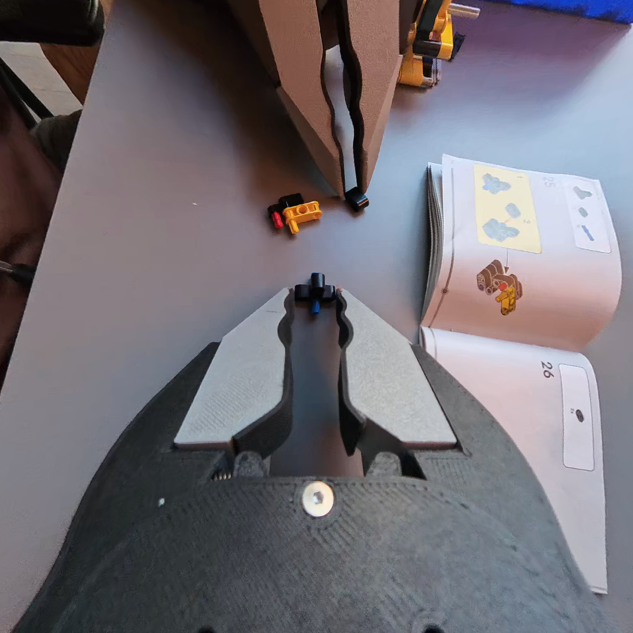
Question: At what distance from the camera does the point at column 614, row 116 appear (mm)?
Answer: 218 mm

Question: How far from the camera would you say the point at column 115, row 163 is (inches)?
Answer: 6.5 in

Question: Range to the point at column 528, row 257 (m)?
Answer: 0.147 m

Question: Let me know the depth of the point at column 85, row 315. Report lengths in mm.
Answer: 140 mm

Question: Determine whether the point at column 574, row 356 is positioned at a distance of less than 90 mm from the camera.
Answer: no

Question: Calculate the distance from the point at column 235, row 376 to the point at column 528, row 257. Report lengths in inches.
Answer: 6.5 in

